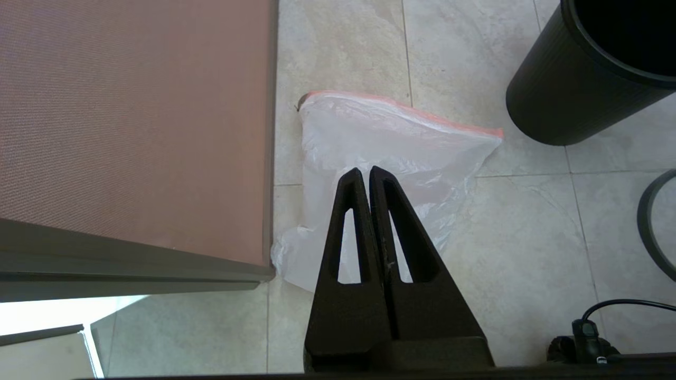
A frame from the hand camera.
- Tell me the distance from the viewpoint to the surface at (133, 57). Measure in cm. Digits only.
= 27.2
- So which is further, the surface at (43, 262) or the surface at (244, 68)?
= surface at (244, 68)
- Give me the range from the camera to the surface at (331, 138). Measure in cm. Digits only.
= 59.8
- Depth reading at the surface at (114, 274)? Measure in cm. Digits only.
= 24.0
- Is the surface at (52, 60) further back in the scene than the surface at (626, 124)?
= no
